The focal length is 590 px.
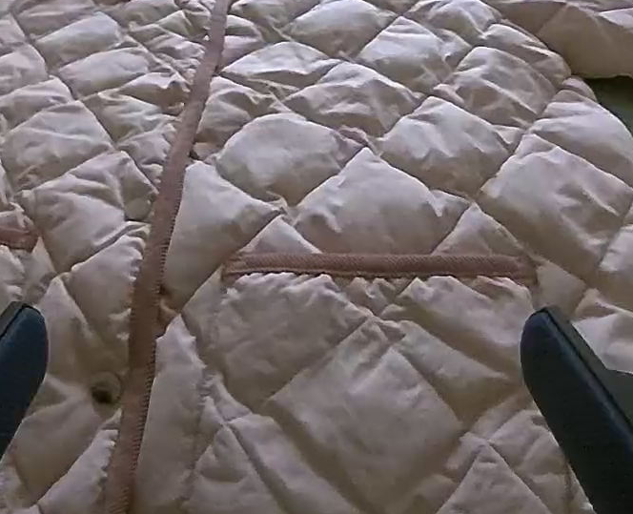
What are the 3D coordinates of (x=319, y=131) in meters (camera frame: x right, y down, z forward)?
(0.002, -0.072, 0.329)

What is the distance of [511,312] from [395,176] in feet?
0.319

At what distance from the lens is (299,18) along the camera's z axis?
1.439 ft

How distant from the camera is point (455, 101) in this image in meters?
0.348

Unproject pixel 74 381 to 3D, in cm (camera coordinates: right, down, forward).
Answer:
(-10.6, 5.9, 24.4)

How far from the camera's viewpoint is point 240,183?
30.4cm

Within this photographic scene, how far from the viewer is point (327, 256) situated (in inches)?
10.49

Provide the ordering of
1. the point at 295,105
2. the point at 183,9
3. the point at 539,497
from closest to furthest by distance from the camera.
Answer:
the point at 539,497, the point at 295,105, the point at 183,9

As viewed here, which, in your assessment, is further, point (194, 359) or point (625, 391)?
point (194, 359)

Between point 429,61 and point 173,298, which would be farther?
point 429,61

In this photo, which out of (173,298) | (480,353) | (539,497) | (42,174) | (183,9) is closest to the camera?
(539,497)

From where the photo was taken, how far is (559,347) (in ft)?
0.330

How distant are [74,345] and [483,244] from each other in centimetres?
19.3

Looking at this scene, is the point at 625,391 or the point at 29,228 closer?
the point at 625,391

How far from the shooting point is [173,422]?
0.229 meters

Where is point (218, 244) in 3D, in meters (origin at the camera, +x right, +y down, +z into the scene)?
(-0.046, -0.005, 0.277)

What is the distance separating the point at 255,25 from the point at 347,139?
17.7 centimetres

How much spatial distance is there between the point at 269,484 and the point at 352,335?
70 millimetres

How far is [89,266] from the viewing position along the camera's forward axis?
267mm

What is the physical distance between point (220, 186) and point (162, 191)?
3.2 cm

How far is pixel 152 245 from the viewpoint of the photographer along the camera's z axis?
10.95 inches

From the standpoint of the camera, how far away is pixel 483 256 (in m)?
0.263

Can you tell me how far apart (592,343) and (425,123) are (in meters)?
0.161
